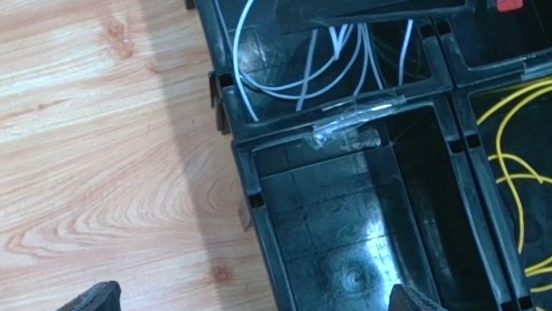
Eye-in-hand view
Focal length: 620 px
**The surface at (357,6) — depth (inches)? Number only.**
9.7

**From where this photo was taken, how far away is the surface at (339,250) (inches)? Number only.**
15.3

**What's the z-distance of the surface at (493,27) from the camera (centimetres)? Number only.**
43.1

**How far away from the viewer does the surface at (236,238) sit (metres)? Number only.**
0.387

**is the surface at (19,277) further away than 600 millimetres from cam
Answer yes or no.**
No.

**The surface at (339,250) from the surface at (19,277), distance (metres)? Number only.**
0.202

